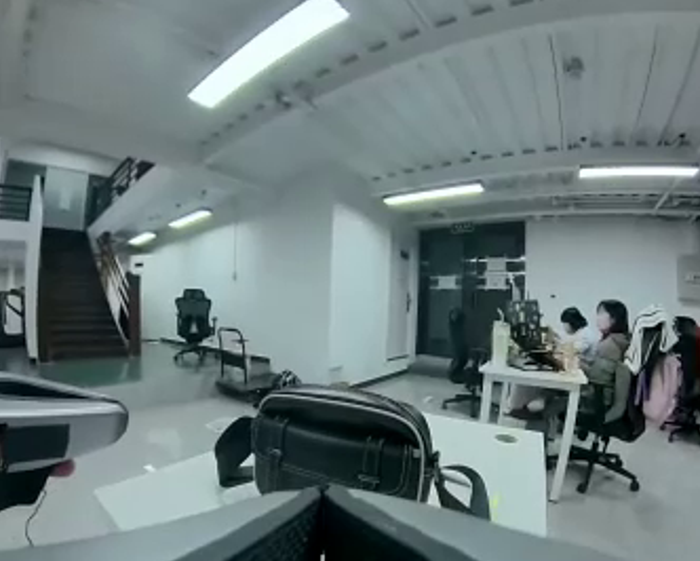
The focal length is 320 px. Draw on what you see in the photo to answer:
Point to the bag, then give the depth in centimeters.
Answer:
[334, 437], 35.9 centimeters

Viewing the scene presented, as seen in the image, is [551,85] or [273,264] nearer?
[551,85]

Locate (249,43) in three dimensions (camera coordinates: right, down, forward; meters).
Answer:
(-0.503, -1.283, 1.494)

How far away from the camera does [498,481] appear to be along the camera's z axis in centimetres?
48.3

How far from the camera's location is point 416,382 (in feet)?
14.634

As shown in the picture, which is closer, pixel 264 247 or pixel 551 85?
pixel 551 85

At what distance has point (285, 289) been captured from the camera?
4.039 meters

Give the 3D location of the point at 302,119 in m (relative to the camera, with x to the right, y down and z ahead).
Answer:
(-0.431, -1.550, 2.924)

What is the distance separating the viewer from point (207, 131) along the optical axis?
120.55 inches

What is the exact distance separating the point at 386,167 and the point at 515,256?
2377mm

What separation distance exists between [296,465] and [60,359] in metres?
5.020

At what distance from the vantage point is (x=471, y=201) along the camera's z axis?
452.6 centimetres

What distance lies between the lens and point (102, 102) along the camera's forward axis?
2271 millimetres

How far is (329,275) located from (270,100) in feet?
6.293

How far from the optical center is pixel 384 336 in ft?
15.180

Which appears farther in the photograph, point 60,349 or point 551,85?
point 60,349

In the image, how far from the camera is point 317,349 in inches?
144.40

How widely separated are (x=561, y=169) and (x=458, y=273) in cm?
236.9
